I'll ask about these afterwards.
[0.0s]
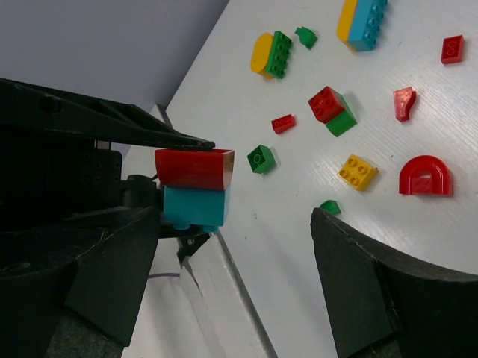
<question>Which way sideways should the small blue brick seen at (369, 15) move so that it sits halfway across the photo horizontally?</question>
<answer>left</answer>
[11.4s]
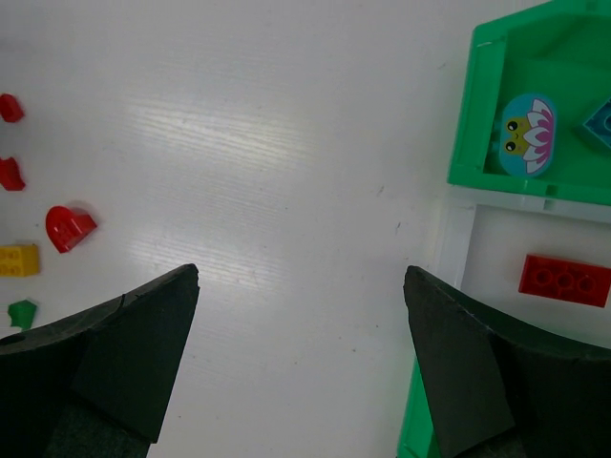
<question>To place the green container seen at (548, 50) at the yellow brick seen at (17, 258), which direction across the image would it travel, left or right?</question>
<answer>left</answer>
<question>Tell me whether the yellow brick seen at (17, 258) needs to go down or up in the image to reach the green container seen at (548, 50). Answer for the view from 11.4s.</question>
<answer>up</answer>
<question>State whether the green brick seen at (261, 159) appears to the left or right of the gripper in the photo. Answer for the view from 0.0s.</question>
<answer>right</answer>
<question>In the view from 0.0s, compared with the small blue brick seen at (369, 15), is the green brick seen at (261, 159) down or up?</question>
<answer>down</answer>
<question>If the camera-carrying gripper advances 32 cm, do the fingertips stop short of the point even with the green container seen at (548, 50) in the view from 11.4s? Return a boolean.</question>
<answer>False</answer>
